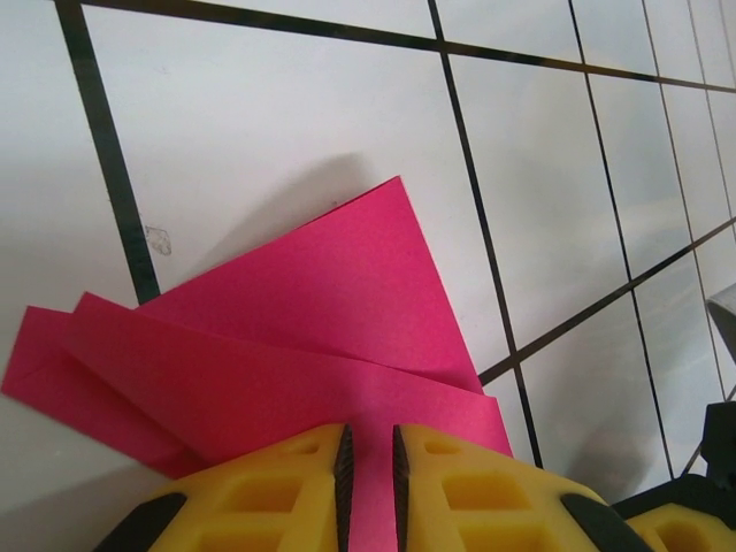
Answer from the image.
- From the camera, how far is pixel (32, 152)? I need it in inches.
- That's 2.8 inches.
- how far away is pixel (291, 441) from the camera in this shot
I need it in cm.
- Pixel (291, 441) sits about 8.2 centimeters away.
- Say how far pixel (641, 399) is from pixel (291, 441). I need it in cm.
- It comes to 18.3 centimeters.
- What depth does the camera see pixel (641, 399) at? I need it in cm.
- 20.1 centimeters from the camera.
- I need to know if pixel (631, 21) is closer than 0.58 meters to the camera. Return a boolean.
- true
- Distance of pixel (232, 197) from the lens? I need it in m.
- I'd estimate 0.091 meters.
